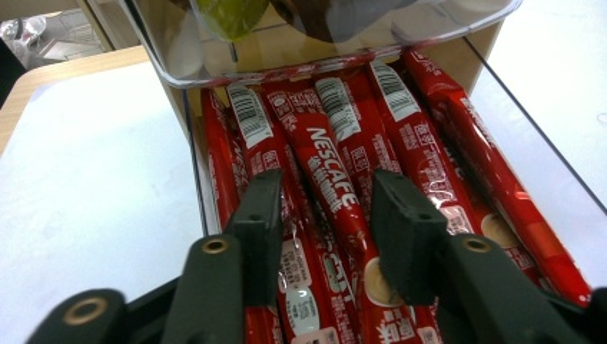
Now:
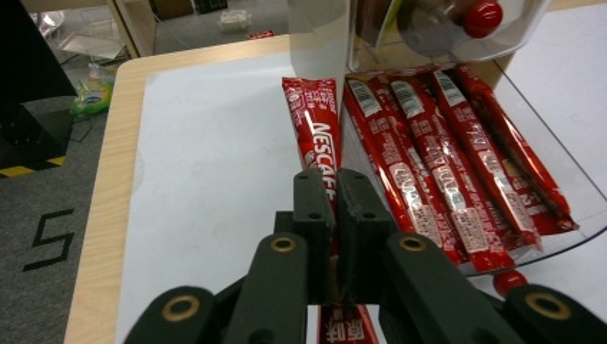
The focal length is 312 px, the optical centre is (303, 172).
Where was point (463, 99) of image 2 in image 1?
[416, 109]
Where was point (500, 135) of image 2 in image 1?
[477, 174]
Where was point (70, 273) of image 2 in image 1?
hidden
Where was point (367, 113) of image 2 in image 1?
[249, 143]
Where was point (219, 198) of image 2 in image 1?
[69, 271]
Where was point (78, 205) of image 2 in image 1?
hidden
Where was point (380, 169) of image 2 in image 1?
hidden
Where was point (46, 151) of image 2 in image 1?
hidden
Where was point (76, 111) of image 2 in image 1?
hidden
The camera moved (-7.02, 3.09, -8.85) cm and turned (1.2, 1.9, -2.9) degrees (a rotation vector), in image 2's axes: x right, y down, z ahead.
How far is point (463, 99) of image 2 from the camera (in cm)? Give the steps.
Match in image 1: (416, 109)
Lens distortion: small
With the camera's turn undone = (416, 109) rotated by (-1.2, -1.9, 2.9) degrees = (407, 122)
Disparity in x = 407 − 463 = -56 px
Pixels from centre = 407 − 303 = 104 px
Depth = (focal length × move right − pixels from centre × move ahead) ÷ disparity = (312 × (-7.02) − 104 × (-8.85)) ÷ (-56) = (-2190.24 − (-920.4)) ÷ (-56) = -1269.84 ÷ (-56) = 22.7 cm
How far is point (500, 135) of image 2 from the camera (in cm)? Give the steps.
Match in image 1: (477, 174)
Lens distortion: small
With the camera's turn undone = (477, 174) rotated by (-1.2, -1.9, 2.9) degrees = (463, 189)
Disparity in y = 189 − 135 = 54 px
Pixels from centre = 189 − 172 = 17 px
Depth = (focal length × move down − pixels from centre × move ahead) ÷ disparity = (312 × 3.09 − 17 × (-8.85)) ÷ 54 = (964.08 − (-150.45)) ÷ 54 = 1114.53 ÷ 54 = 20.6 cm
